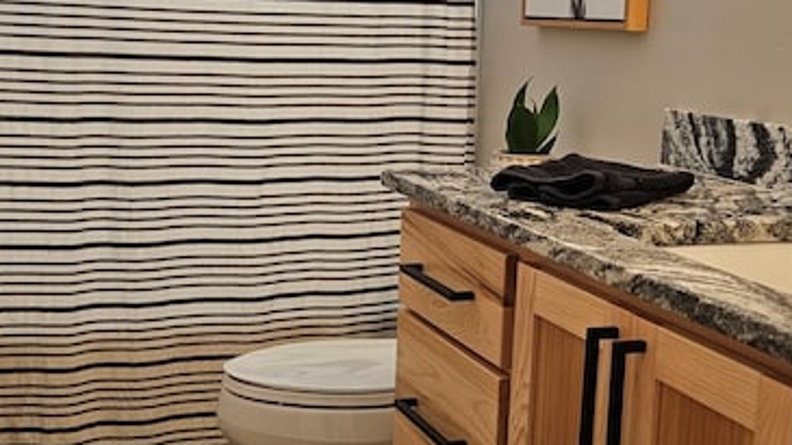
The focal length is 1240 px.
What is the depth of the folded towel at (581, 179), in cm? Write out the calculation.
Edge pixels: (493, 174), (686, 193)
Real span ≈ 28.1 cm
Span in the image = √((686 − 493)² + (193 − 174)²) = 194 px
Distance = focal length × real span ÷ span in the image = 1240 × 28.1 ÷ 194 = 179.6 cm
